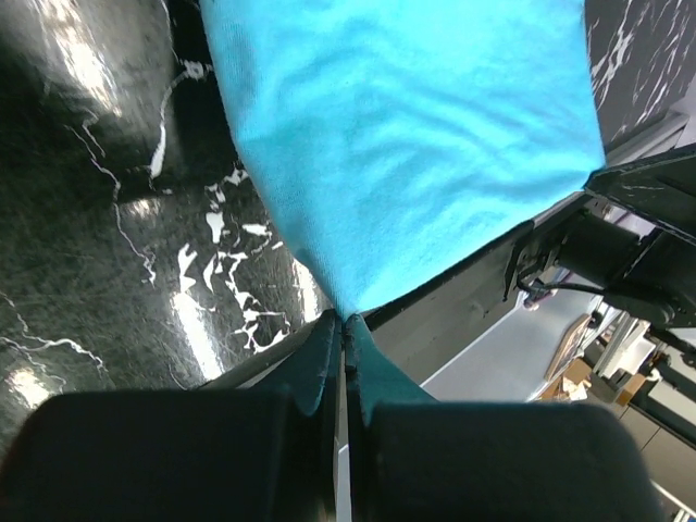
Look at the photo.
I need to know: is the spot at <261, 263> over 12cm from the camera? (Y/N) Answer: Y
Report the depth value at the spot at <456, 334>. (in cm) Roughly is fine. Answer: Maybe 40cm.
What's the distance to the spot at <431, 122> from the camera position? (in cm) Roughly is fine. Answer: 18cm from the camera.
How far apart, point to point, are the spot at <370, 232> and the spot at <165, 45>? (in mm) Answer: Just about 88mm.
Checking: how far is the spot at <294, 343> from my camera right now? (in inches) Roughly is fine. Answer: 10in.
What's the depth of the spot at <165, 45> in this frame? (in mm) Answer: The depth is 131mm.
